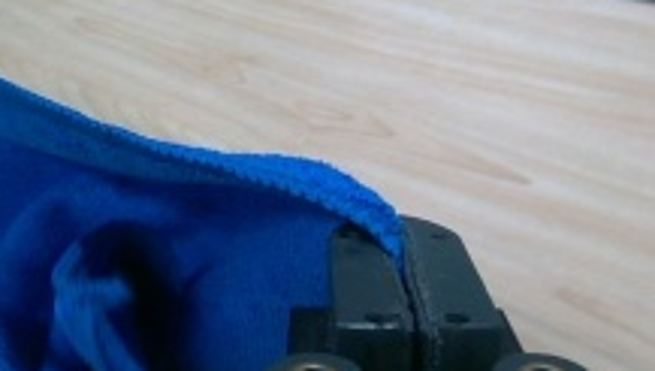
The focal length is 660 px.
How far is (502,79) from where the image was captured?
36.1cm

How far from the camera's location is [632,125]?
32.4 centimetres

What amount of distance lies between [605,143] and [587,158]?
0.016 metres

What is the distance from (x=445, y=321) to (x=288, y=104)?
0.958 ft

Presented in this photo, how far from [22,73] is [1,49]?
0.134ft

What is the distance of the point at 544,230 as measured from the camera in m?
0.277

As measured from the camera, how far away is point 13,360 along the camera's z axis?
0.218 m

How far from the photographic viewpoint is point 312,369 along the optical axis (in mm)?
70

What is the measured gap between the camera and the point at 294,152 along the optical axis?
332mm

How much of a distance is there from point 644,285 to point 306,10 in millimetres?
277

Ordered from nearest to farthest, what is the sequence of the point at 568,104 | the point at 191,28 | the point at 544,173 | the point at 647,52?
the point at 544,173 < the point at 568,104 < the point at 647,52 < the point at 191,28

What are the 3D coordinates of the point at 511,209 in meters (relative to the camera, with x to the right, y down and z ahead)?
(0.081, 0.011, 0.289)

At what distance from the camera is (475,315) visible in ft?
0.262

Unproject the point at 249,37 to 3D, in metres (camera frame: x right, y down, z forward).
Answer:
(-0.049, -0.092, 0.418)

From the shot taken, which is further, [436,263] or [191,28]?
[191,28]

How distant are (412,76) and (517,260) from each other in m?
0.141

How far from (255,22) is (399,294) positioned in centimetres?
36.7

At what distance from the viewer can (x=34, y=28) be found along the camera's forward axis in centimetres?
45.1

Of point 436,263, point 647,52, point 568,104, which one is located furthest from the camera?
point 647,52

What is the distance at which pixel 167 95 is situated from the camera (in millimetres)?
378

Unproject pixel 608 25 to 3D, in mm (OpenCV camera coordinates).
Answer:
(166, -94, 392)

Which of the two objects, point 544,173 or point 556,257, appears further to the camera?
point 544,173
